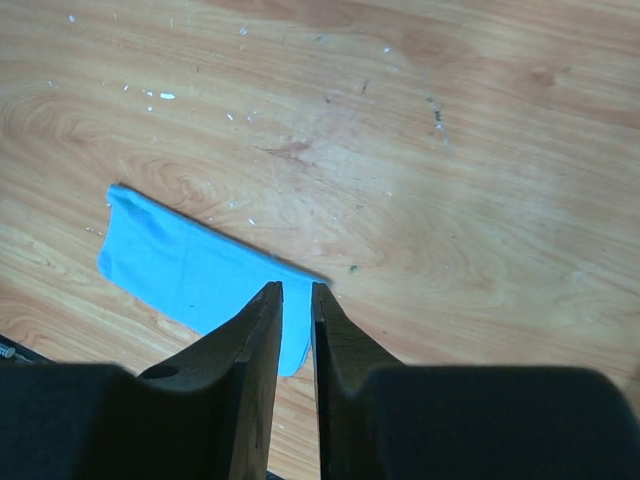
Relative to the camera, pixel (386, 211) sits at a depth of 205 millimeters.
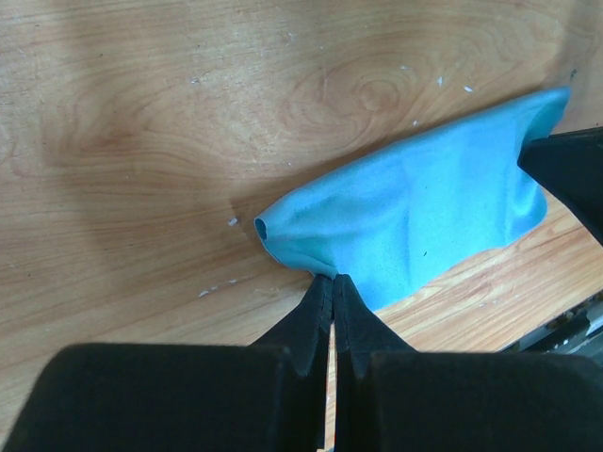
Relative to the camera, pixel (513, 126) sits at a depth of 154 millimeters.
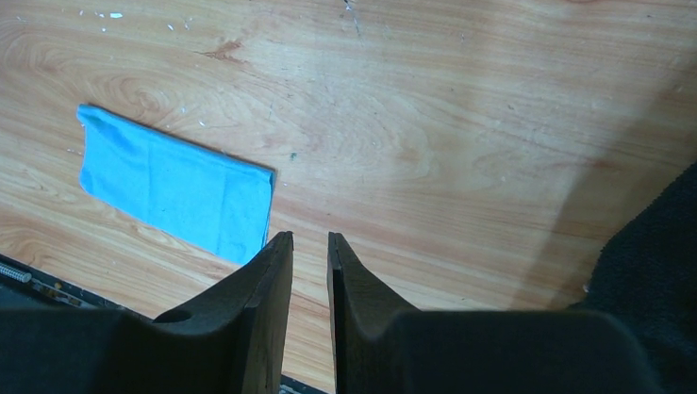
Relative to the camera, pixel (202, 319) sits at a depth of 70 millimeters.
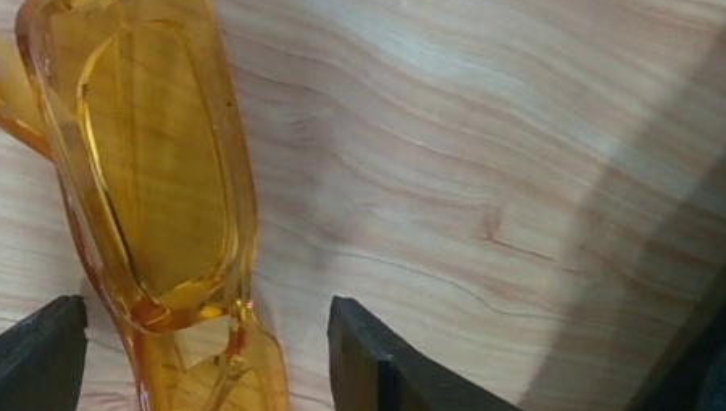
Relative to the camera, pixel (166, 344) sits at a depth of 135 millimeters.
